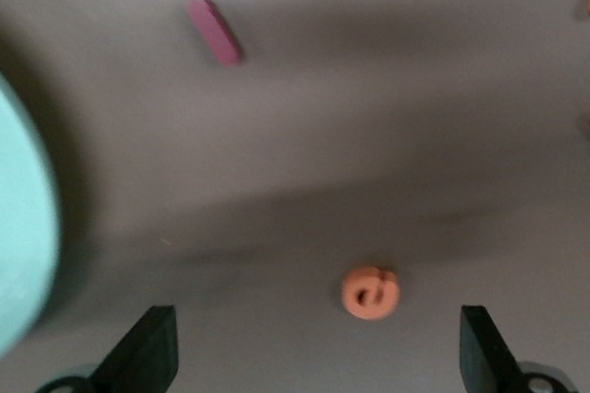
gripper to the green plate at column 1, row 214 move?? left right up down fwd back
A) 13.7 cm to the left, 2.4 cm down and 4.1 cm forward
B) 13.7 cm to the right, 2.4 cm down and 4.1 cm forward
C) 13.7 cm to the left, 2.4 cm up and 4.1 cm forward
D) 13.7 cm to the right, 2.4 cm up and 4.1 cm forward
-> C)
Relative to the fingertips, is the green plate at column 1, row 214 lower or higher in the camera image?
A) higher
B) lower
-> A)
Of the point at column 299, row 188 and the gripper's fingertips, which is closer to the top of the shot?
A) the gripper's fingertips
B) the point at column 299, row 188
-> B)
